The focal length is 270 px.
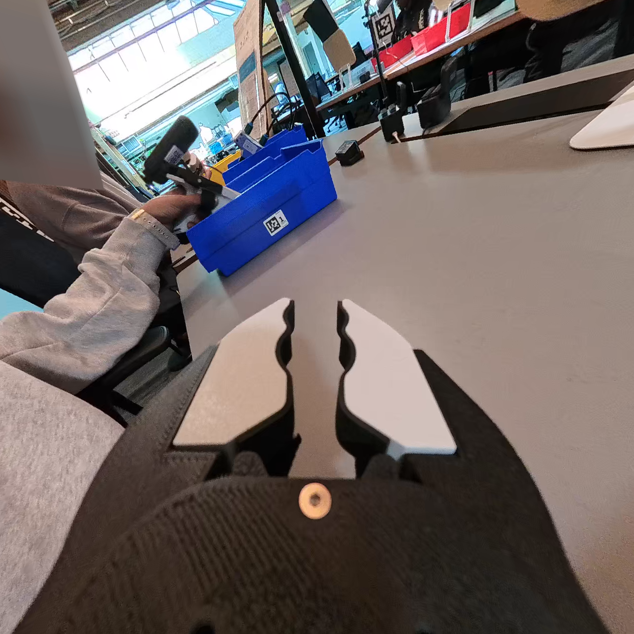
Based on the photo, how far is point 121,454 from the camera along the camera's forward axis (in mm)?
61

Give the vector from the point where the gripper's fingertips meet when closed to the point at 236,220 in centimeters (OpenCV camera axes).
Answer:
(-13.3, -15.3, 29.8)

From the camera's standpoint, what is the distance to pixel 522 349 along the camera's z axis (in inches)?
6.72

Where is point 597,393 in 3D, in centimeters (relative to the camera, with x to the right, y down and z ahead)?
(14.7, 4.0, 13.9)

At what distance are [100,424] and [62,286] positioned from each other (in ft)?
3.233

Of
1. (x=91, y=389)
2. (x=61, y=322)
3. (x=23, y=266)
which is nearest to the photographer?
(x=61, y=322)

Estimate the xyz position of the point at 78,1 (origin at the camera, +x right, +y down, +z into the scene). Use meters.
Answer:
(-3.356, -4.428, 3.737)

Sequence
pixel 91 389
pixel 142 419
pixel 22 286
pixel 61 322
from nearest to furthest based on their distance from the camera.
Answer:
pixel 142 419, pixel 61 322, pixel 91 389, pixel 22 286

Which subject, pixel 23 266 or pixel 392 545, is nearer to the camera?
pixel 392 545

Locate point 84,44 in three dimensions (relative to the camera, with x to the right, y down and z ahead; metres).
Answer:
(-3.574, -4.187, 4.086)

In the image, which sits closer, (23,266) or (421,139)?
(421,139)

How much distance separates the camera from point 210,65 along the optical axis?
4.970 meters

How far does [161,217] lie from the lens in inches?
17.82

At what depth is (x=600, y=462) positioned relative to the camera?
4.78 inches

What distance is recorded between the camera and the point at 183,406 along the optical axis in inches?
2.87

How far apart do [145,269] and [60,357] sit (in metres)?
0.173

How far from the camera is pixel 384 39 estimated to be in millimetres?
2722

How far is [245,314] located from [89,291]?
0.804 feet

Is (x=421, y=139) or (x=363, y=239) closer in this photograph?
(x=363, y=239)

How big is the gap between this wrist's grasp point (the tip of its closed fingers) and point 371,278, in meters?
0.164

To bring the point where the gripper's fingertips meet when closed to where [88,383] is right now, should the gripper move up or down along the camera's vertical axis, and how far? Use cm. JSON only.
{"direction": "down", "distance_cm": 9.9}

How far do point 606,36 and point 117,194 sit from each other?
3.924m

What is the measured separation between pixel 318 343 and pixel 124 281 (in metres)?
0.349

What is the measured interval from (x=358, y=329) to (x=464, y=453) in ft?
0.178

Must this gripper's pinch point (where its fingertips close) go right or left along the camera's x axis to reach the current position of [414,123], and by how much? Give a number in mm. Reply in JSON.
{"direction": "right", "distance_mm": 237}

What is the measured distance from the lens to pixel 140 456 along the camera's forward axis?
61mm

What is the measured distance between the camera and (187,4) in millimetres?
4484
